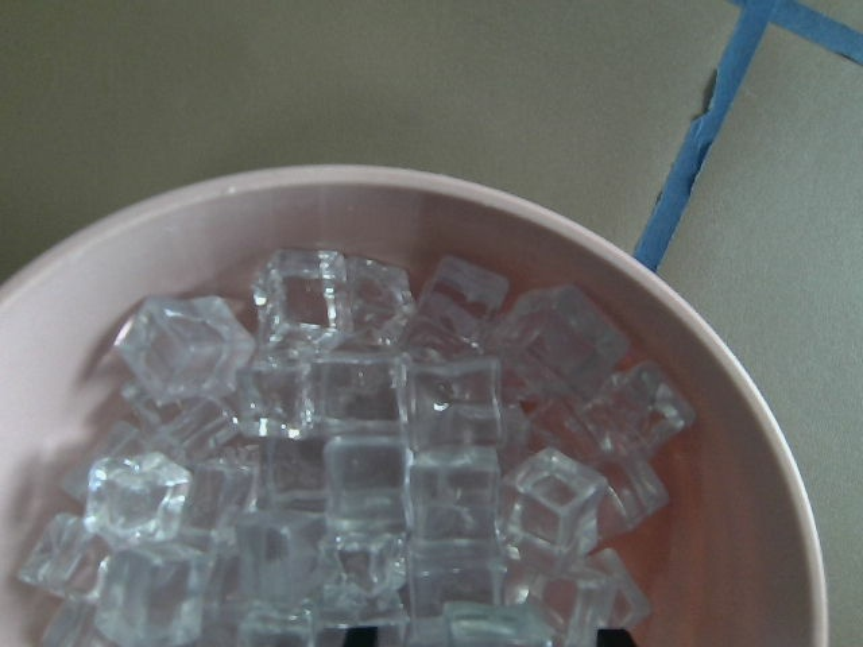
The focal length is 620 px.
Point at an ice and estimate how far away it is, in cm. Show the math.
Pixel: (184, 347)
Endpoints: (148, 298), (222, 394)
Size in the image = sqrt((222 - 148)^2 + (394 - 298)^2) = 121 px
Actual size ≈ 3.1 cm
Distance = focal length * actual size / size in the image = 620 * 3.1 / 121 = 15.9 cm
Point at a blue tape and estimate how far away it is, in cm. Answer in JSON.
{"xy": [651, 255], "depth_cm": 22.4}
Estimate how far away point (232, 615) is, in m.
0.165
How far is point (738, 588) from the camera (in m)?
0.150
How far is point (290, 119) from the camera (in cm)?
21.6
